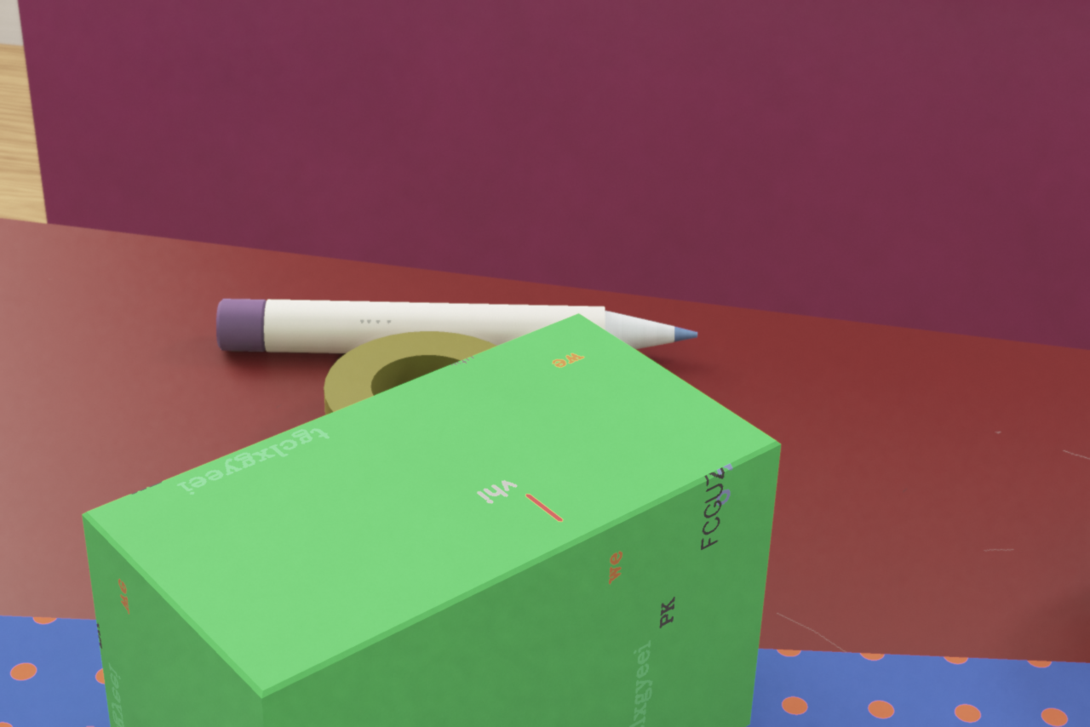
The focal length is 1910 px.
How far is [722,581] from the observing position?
1.358ft

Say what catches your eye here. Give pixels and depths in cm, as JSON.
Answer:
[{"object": "box", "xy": [454, 558], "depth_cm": 36.9}]

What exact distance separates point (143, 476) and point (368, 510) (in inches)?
6.65

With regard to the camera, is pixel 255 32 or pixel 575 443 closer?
pixel 575 443

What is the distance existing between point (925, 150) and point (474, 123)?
200 millimetres

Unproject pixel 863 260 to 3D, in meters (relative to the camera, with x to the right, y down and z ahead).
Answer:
(0.143, -0.046, 0.858)

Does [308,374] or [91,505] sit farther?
[308,374]

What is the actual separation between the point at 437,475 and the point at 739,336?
22.8cm

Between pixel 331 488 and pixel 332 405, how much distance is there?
0.14 m

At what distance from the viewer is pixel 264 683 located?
0.34m

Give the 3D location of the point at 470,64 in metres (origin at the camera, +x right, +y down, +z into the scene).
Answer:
(-0.033, -0.133, 0.844)

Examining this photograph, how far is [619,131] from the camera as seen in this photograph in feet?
2.78

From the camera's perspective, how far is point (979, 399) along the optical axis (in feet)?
1.88

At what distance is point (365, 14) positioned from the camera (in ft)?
2.76

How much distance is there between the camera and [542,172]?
0.87 metres

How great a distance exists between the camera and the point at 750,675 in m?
0.44

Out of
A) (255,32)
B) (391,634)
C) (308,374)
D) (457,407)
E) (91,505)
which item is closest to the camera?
(391,634)

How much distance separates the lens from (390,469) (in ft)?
1.29
